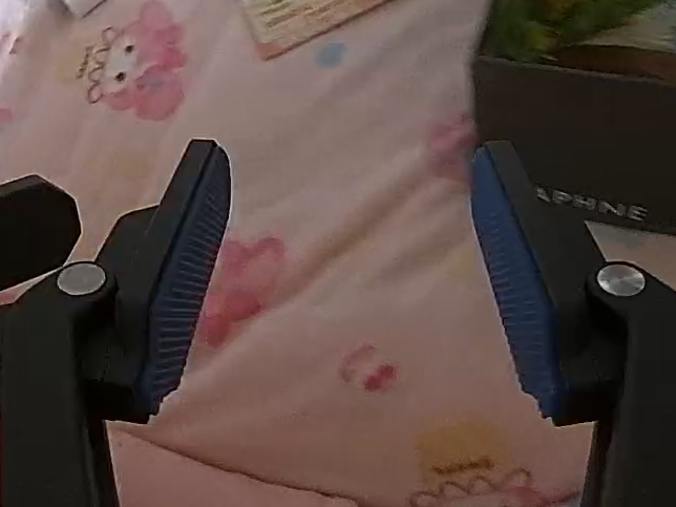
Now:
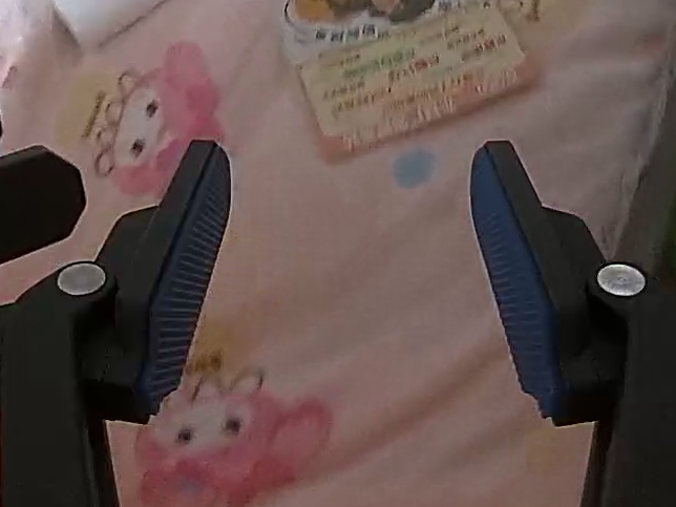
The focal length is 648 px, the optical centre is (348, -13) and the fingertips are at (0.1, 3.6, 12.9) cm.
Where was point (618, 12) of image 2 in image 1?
out of view
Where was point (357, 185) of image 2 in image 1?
[289, 72]
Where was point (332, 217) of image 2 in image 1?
[271, 99]
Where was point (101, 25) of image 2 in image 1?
out of view
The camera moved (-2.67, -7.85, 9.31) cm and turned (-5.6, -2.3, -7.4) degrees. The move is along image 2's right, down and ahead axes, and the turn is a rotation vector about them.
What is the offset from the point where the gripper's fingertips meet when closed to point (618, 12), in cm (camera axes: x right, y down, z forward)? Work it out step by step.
Same point in image 1: out of view, so can't triangulate
Depth by eye ≈ 32.3 cm
Right of the camera ≈ 14.4 cm
Down from the camera ≈ 1.3 cm
From the fingertips = (right, down, depth) - fingertips = (14.4, 1.3, 32.3) - (0.1, 3.6, 12.9) = (14.3, -2.3, 19.4) cm
Is that point where the fingertips would close? no
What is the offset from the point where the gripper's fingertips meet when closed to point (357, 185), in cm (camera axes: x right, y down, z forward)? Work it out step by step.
Same point in image 1: (289, 72)
Lens distortion: small
Corrected for the turn = (289, 72) rotated by (5.6, 2.3, 7.4) degrees = (309, 2)
Disparity in y = 2 - 185 = -183 px
Pixels from centre = 2 - (-13) = 15 px
Depth = (focal length × move down - pixels from centre × move ahead) / disparity = (648 × (-7.85) - 15 × 9.31) / (-183) = (-5086.8 - 139.65) / (-183) = -5226.45 / (-183) = 28.6 cm
Right of the camera ≈ 0.5 cm
Down from the camera ≈ 9.0 cm
From the fingertips = (right, down, depth) - fingertips = (0.5, 9.0, 28.6) - (0.1, 3.6, 12.9) = (0.4, 5.4, 15.7) cm
Is that point where the fingertips would close? no
